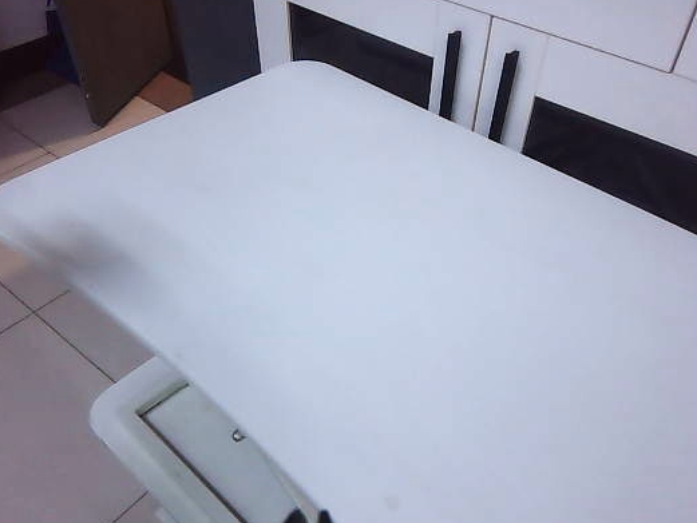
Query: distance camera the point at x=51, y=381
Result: 140.9 cm.
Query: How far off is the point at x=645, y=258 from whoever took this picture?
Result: 56.5 cm.
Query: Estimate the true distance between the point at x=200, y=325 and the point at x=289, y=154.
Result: 25.9 cm.
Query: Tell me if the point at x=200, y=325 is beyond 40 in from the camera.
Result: No.
